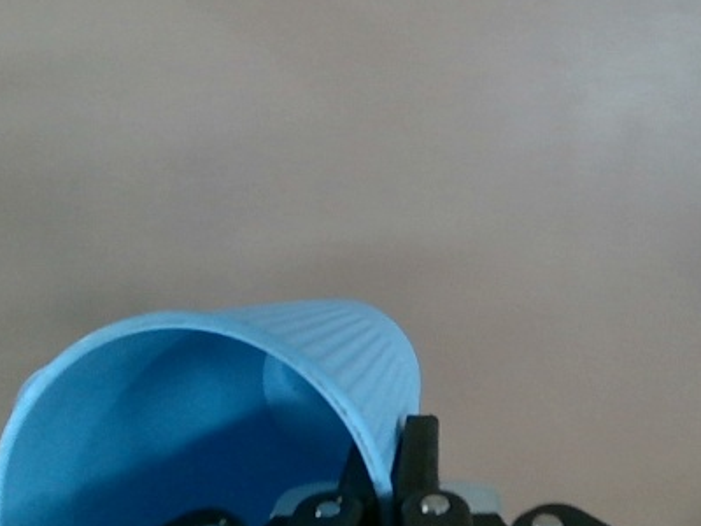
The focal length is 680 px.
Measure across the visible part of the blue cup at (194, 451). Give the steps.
Real size ≈ 8.1 cm
Opposite edges: (0, 444), (394, 460)
Size in pixels = √((394 − 0)² + (460 − 444)²) = 394 px
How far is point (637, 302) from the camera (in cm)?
54.8
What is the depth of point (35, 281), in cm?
58.6
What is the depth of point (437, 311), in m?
0.561
